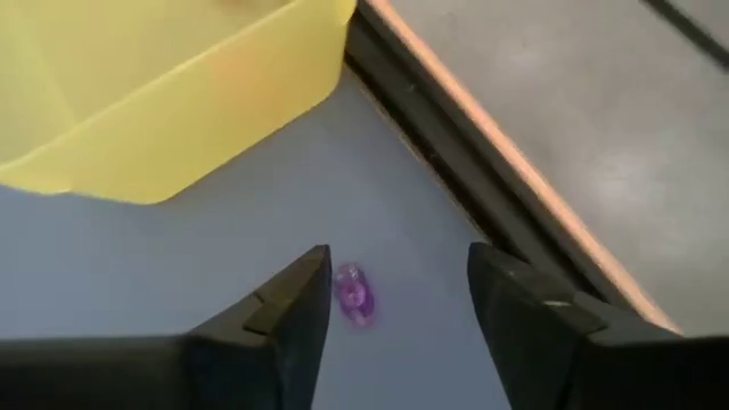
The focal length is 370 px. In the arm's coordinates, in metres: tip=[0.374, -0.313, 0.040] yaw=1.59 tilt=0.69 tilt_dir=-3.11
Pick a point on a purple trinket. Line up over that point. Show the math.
Purple trinket: at (352, 293)
Spot straight below the gripper: (390, 283)
Gap right in the picture ≈ -0.015 m
Gap up in the picture ≈ -0.004 m
Picture right, in the arm's axes = (cos(yaw), sin(yaw)) = (cos(1.59), sin(1.59)) = (-0.019, 1.000)
Picture up, in the arm's axes = (-sin(yaw), cos(yaw)) = (-1.000, -0.019)
Move = gap right · picture right + gap up · picture up = -0.015 · (-0.019, 1.000) + (-0.004) · (-1.000, -0.019) = (0.004, -0.015) m
Target = tip + move = (0.374, -0.313) + (0.004, -0.015) = (0.378, -0.328) m
Length of the move = √(0.004² + (-0.015)²) = 0.016 m
Already lined up (within 0.02 m)? 0.016 < 0.02, so yes
